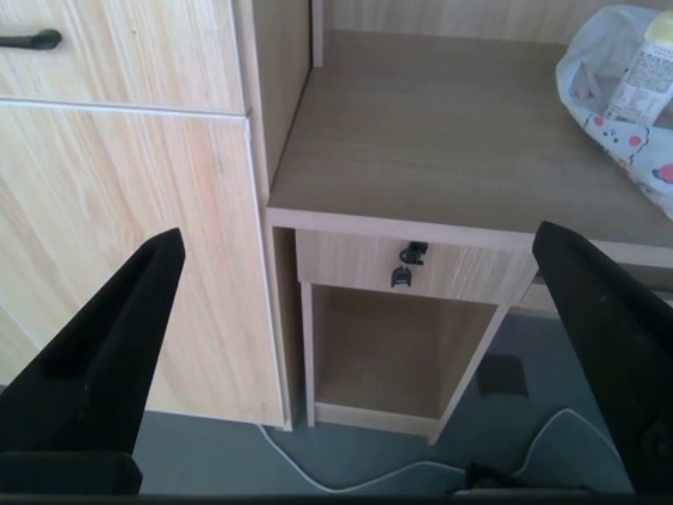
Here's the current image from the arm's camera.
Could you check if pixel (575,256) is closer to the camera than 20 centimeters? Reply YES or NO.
YES

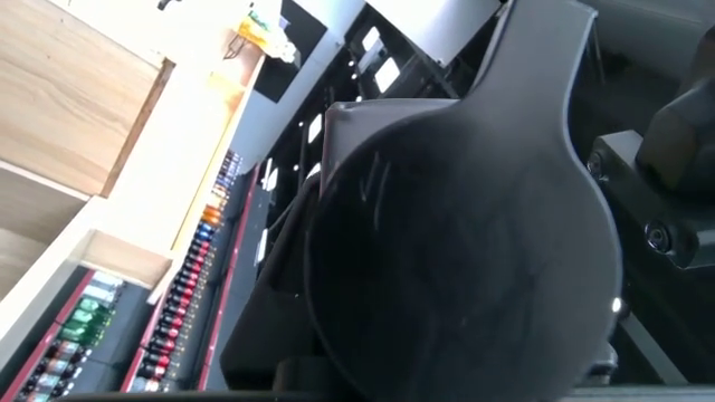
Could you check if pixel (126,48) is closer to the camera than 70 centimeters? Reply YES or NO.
YES

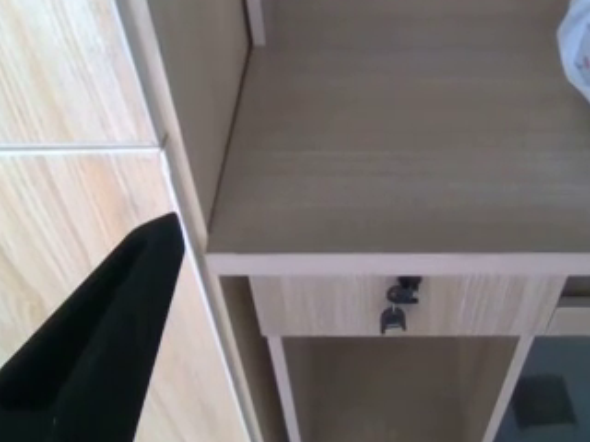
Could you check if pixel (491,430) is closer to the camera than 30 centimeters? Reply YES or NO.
NO

